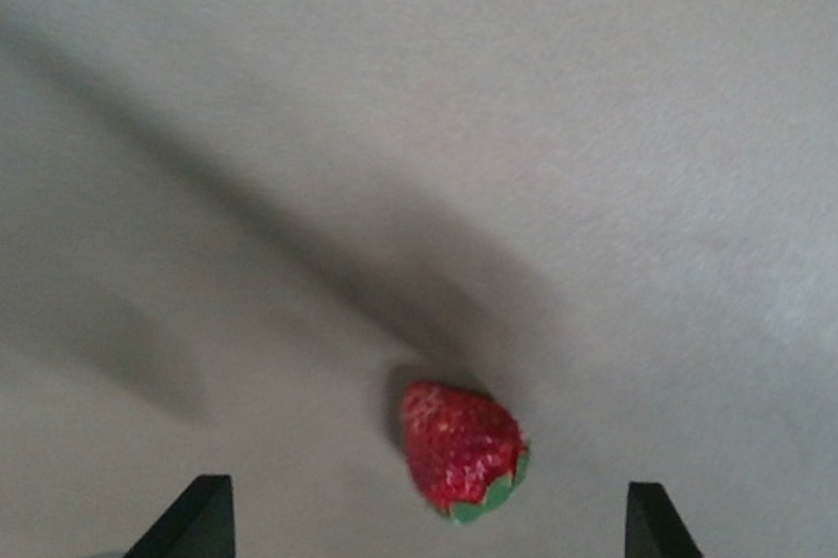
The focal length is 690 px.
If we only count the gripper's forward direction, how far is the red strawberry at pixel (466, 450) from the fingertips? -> About 1.0 cm.
